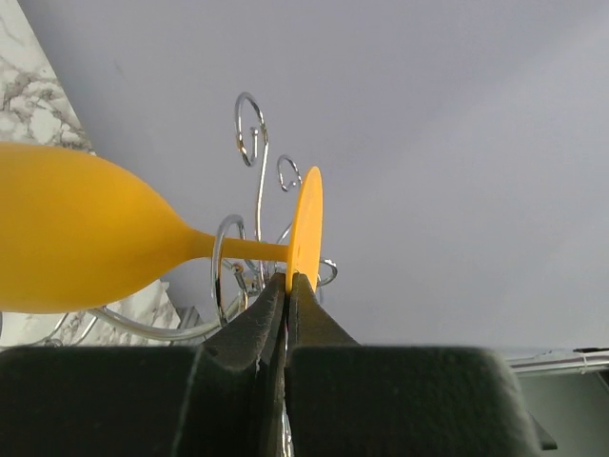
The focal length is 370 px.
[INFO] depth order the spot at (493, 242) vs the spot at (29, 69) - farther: spot at (493, 242)
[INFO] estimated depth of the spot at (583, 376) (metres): 2.914
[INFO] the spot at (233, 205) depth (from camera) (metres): 0.680
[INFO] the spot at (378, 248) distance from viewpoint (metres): 0.717
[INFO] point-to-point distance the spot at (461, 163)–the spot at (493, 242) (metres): 0.183
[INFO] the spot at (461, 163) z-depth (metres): 0.612
